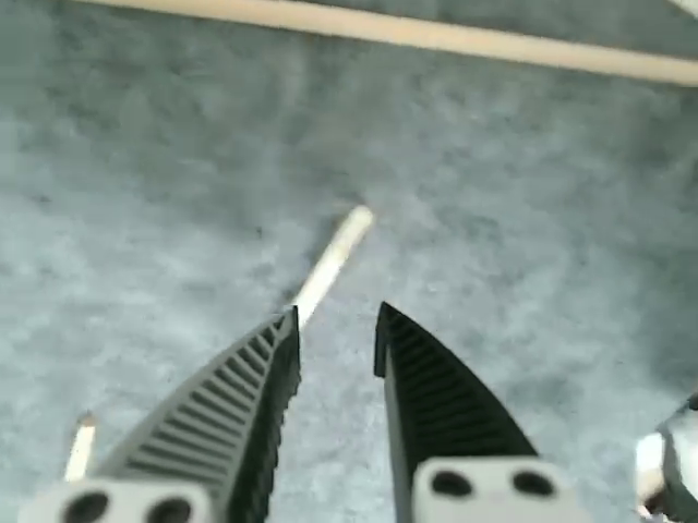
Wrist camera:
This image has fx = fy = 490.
> distance from camera to the grey carpet at (522, 196), in inches? Leave out the unit.
6.2
> distance from camera to the spot at (200, 408), in inches? Leave out the unit.
3.7
> distance from camera to the spot at (690, 142), in inches? Leave out the unit.
6.1
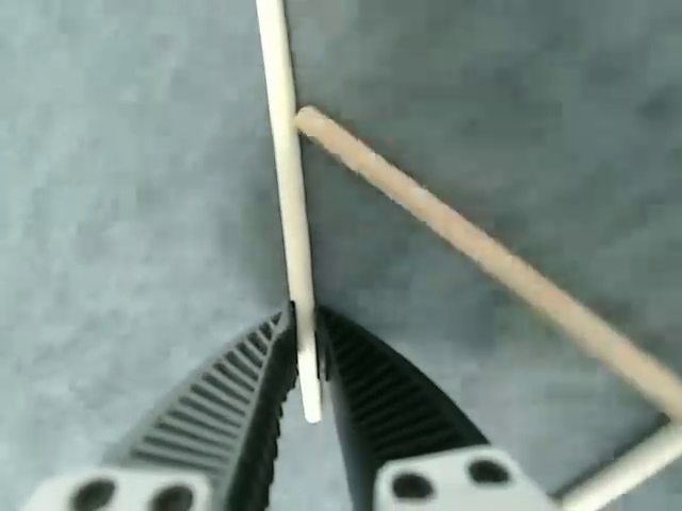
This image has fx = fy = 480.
> distance from camera to the spot at (225, 489), in inches? Leave out the unit.
2.9
> distance from camera to the pale wooden chopstick at (286, 180), in inches? Leave out the unit.
4.7
> distance from camera to the spot at (548, 163), in inches? Leave out the unit.
4.1
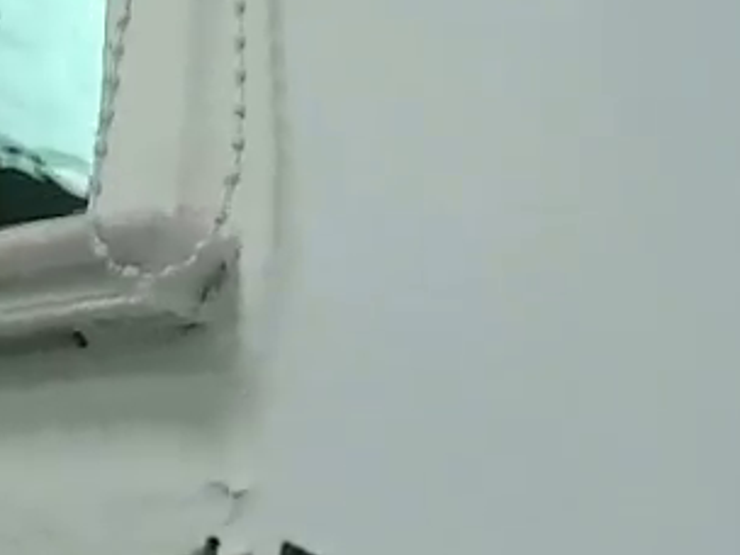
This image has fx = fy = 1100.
> distance from camera to the plain white wall at (736, 225), in inches? Leave out the unit.
10.8
> distance from camera to the spot at (512, 405), in inches? Leave out the unit.
11.2
> distance from camera to the spot at (690, 478), in inches? Leave out the unit.
10.1
